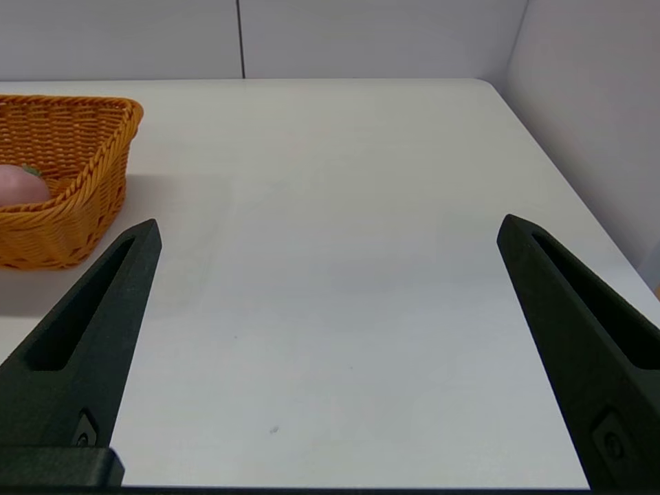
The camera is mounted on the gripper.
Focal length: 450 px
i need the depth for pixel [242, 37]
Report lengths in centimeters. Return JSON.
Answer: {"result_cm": 57.7}
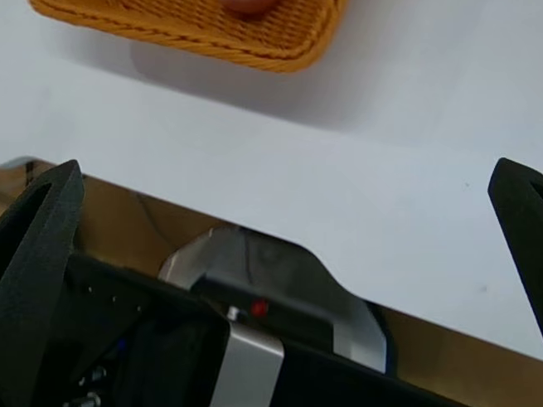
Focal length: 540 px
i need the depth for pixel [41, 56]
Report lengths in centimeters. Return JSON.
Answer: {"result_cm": 48.1}
